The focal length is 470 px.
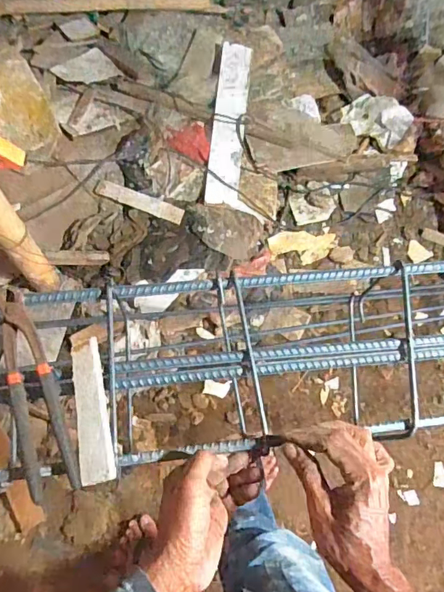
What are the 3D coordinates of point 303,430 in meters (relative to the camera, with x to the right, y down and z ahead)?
(0.083, 0.138, 0.481)

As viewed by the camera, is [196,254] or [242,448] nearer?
[242,448]

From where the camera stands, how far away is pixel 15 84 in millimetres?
1327

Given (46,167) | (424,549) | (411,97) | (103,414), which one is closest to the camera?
(103,414)

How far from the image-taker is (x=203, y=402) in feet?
4.307

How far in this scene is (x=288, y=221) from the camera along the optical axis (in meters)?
1.505

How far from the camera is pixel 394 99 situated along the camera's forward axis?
1.606 metres

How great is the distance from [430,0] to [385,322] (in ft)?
4.281

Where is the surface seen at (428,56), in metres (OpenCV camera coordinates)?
(0.760, -0.883, 1.735)

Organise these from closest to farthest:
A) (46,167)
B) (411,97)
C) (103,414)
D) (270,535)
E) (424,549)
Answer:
(103,414)
(270,535)
(424,549)
(46,167)
(411,97)

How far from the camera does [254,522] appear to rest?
3.167ft

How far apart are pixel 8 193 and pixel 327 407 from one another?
1.058 m

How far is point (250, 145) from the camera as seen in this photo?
1.524 meters

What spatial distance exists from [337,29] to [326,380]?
134.3 centimetres

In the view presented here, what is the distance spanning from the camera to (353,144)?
1.537 metres

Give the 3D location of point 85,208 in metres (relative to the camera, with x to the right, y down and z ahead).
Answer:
(-0.405, -0.261, 1.395)

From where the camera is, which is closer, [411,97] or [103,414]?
[103,414]

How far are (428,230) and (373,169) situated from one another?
10.76 inches

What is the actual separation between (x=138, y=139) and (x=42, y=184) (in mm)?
306

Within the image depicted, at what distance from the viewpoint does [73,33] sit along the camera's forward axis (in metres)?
1.556

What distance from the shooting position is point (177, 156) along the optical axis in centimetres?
141.0

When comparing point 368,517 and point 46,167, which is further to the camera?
point 46,167

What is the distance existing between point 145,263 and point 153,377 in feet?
1.074
